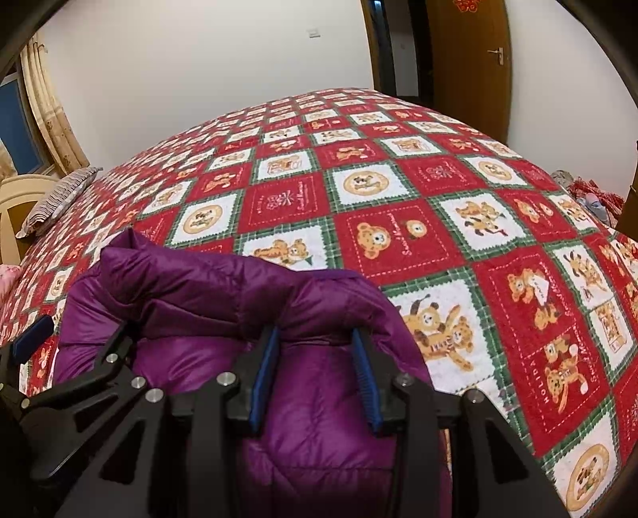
Of point (331, 300) and point (261, 406), which sits deeper in the scene? Reply in plain English.
Depth comparison of point (331, 300) and point (261, 406): the farther is point (331, 300).
From where the camera is, is point (192, 332) the more distant one compared to point (429, 204)?
No.
Not the pixel distance, the real one: how far is point (498, 153) from point (251, 123)? Reply in plain English.
A straight line from point (498, 153) to point (251, 123) would be 64.6 cm long.
Camera distance of point (498, 153)? Reply in plain English.
Measured from the camera, point (498, 153) is 28.3 cm away.
